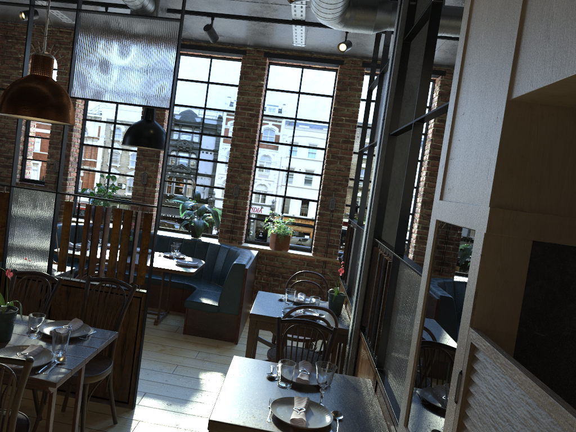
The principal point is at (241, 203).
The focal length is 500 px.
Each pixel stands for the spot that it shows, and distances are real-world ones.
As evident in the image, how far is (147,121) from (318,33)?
2071mm

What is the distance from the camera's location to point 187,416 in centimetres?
345

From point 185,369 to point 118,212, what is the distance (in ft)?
5.35

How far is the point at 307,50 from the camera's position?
19.9ft

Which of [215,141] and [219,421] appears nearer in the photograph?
[219,421]

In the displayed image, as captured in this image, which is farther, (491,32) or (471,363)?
(491,32)

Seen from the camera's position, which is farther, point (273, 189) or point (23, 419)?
point (273, 189)

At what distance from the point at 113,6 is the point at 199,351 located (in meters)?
3.40

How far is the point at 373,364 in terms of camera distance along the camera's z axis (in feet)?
8.48

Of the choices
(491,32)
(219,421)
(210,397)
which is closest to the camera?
(491,32)

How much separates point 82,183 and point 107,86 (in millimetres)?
3741

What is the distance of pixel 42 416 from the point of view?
10.5 ft

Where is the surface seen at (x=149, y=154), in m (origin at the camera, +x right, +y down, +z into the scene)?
(-1.19, -0.63, 6.44)

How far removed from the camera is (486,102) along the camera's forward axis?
146cm

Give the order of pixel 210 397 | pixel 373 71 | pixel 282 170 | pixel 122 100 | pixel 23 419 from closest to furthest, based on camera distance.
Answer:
pixel 23 419 → pixel 122 100 → pixel 210 397 → pixel 373 71 → pixel 282 170

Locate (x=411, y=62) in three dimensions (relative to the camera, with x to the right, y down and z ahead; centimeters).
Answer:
(107, -88, 312)

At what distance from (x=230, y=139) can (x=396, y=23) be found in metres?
3.53

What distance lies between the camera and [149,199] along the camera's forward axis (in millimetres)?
6468

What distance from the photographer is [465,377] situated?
4.27 feet

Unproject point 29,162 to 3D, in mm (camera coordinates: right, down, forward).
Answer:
(-2901, -562, 6800)

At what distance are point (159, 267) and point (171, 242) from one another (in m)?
1.20

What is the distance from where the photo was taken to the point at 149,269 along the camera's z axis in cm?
338

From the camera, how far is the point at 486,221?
4.29 feet
